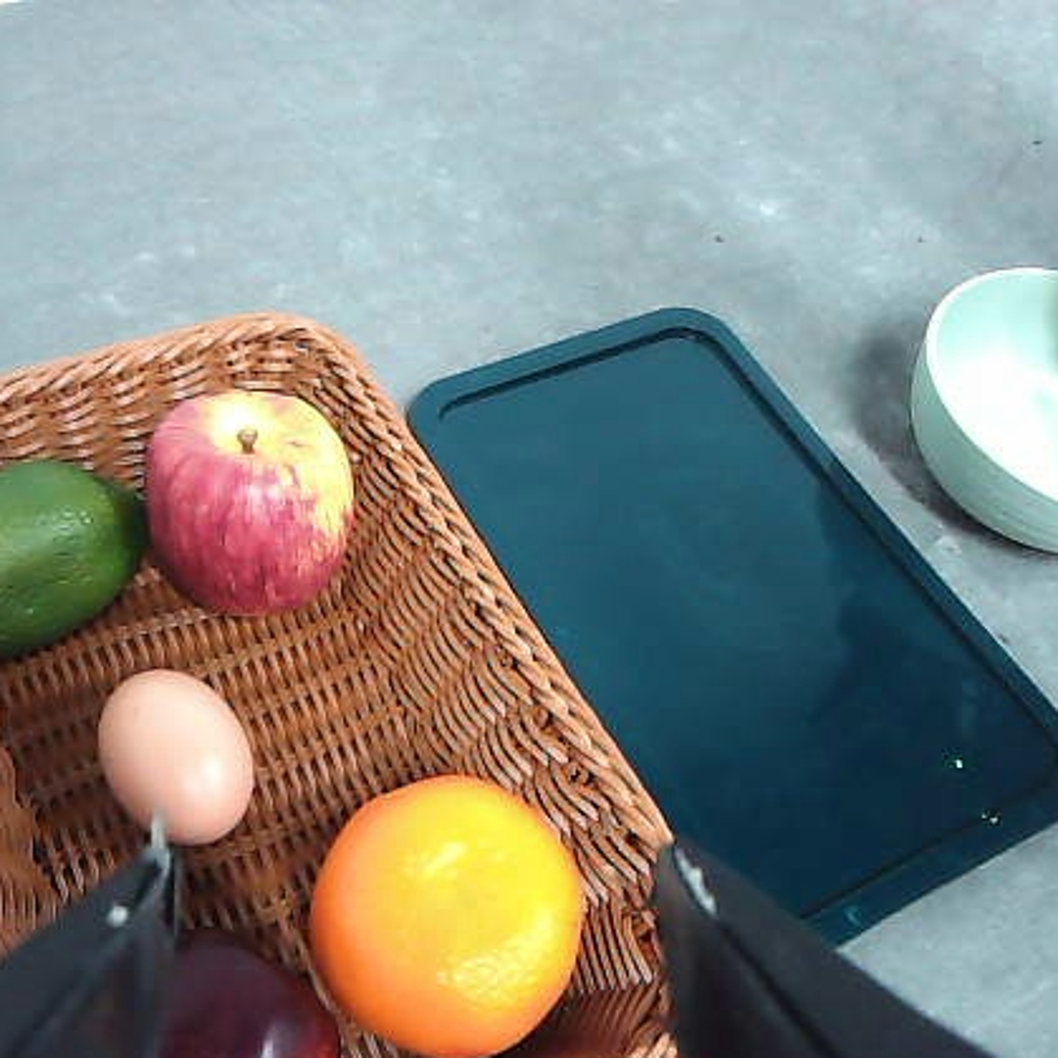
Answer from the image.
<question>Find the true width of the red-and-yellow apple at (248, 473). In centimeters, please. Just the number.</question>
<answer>6.6</answer>
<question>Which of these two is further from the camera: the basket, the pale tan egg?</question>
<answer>basket</answer>
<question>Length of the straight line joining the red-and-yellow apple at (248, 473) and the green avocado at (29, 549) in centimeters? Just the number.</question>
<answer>7.3</answer>
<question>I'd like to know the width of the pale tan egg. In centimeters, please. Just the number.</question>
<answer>5.6</answer>
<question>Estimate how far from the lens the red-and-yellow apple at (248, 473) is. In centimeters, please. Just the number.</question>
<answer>36.3</answer>
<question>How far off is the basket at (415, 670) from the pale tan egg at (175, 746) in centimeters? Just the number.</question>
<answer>9.2</answer>
